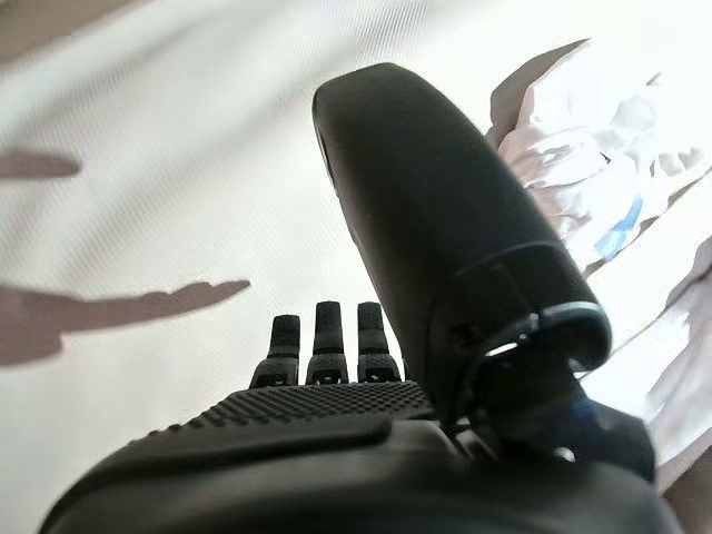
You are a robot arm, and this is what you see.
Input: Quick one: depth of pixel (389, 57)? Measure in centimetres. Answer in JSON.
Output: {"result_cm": 24.9}
